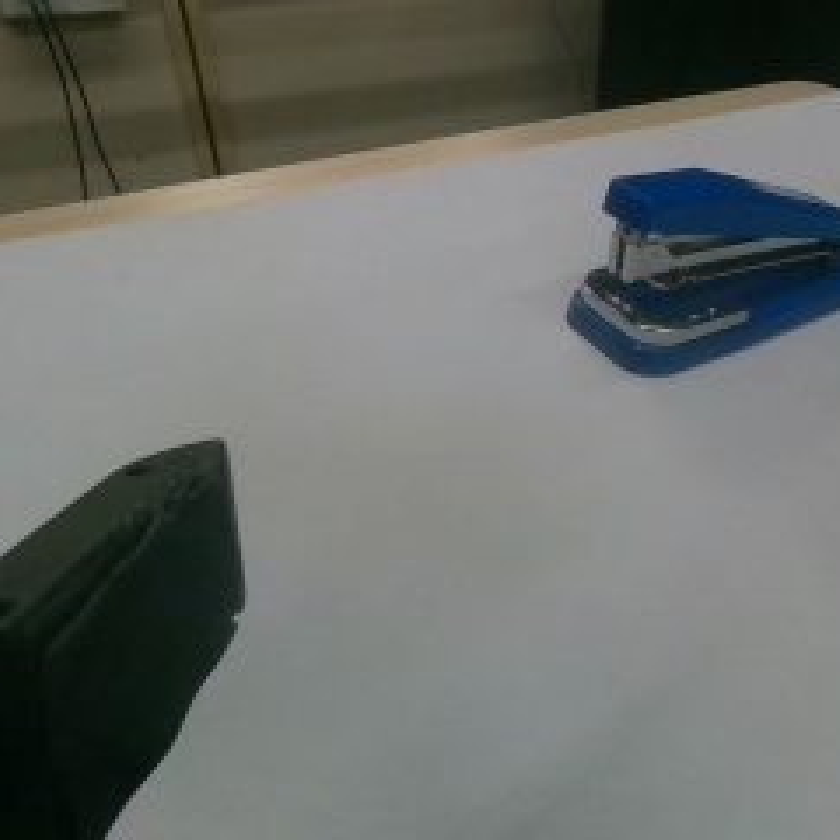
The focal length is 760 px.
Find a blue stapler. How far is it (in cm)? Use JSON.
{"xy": [740, 260], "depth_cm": 29.1}
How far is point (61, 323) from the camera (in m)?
0.292
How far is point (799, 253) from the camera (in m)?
0.302
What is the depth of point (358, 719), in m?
0.168
